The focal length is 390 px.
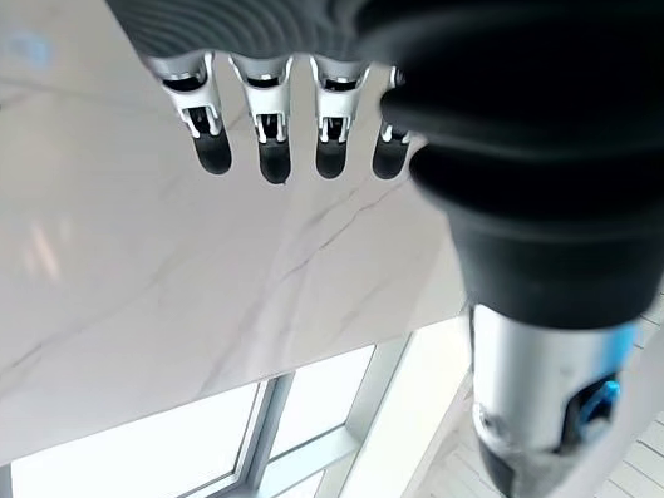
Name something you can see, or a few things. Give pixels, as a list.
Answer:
- marble wall (143,306)

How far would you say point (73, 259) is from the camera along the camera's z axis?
2.421 ft

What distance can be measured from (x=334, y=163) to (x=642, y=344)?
1.465 m

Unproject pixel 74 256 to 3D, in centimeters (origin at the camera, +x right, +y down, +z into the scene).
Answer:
(-48.5, 1.5, 73.7)

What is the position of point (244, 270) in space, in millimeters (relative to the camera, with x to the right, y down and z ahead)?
(-227, 56, 1009)

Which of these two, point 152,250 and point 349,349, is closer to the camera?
point 152,250

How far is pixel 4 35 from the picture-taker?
54.3 cm

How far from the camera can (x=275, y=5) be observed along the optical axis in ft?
0.183

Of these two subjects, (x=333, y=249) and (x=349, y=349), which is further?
(x=349, y=349)

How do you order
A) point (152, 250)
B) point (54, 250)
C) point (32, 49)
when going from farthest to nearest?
point (152, 250) > point (54, 250) > point (32, 49)

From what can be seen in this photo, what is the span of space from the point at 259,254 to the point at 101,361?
43.0cm

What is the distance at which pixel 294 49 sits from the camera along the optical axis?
6.7cm

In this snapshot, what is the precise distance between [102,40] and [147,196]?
0.271m

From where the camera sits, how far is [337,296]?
1.310 meters

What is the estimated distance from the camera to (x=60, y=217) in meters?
0.694

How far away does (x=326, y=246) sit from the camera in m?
1.158

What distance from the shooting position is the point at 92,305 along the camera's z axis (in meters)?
0.802

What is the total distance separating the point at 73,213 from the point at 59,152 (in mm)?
112
